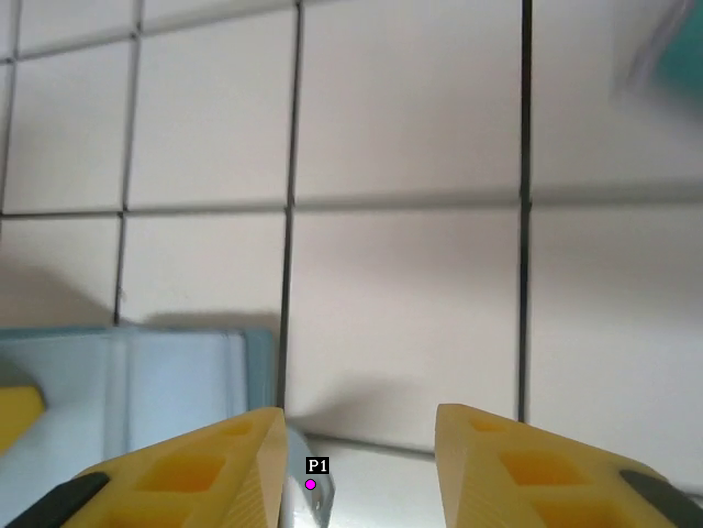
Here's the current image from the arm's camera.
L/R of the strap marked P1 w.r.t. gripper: Left.
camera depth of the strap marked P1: 182 millimetres.
